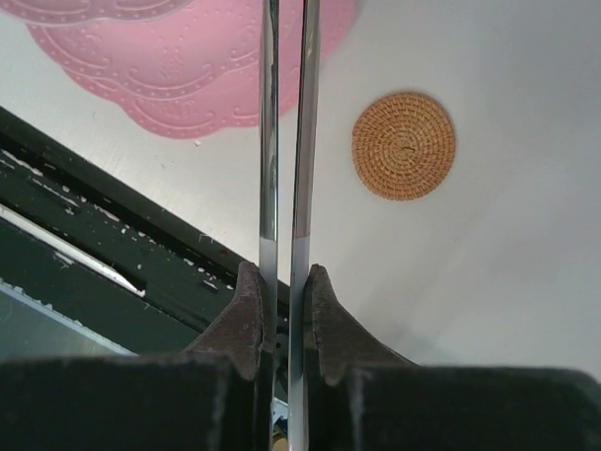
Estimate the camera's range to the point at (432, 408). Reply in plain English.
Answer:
From the viewpoint of this photo, the point at (432, 408) is 3.2cm away.
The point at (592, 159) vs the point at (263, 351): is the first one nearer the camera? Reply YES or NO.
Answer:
NO
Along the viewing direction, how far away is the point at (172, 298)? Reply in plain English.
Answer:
Seen from the camera, the point at (172, 298) lies at a depth of 42.9cm.
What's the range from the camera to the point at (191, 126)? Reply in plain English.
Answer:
Along the camera's viewing axis, the point at (191, 126) is 37.3cm out.
